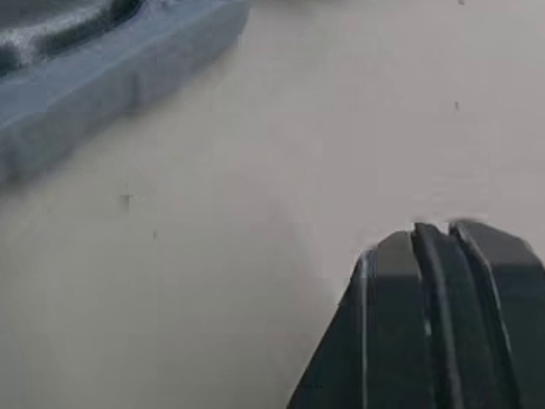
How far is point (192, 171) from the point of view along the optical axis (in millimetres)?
140

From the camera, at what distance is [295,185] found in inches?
5.61

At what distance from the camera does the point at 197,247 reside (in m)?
0.133

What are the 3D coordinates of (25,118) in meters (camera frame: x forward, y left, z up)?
(0.118, 0.040, 0.014)

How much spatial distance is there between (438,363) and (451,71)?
0.117 metres

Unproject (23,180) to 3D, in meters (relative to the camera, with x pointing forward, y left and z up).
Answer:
(0.131, 0.045, 0.004)

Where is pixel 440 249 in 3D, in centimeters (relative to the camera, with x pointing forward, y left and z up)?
(7.7, -1.9, -0.5)

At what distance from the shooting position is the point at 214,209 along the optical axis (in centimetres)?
13.7

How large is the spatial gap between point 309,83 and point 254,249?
0.145 ft

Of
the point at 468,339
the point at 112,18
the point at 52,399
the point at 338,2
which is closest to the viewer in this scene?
the point at 468,339

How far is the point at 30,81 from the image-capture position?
12.1 centimetres

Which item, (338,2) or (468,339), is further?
(338,2)

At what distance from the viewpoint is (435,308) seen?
68 mm

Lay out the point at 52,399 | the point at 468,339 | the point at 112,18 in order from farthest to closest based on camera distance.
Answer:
the point at 112,18 → the point at 52,399 → the point at 468,339

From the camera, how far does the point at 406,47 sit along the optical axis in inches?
6.57

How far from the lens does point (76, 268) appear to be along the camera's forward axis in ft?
0.418

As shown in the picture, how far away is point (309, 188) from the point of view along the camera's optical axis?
142mm

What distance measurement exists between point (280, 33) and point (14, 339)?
0.286 ft

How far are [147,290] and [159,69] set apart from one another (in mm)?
43

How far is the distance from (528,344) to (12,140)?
91mm

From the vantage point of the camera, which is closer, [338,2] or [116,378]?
[116,378]

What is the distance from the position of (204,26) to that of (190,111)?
1.9 cm

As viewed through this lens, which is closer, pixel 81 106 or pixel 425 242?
pixel 425 242
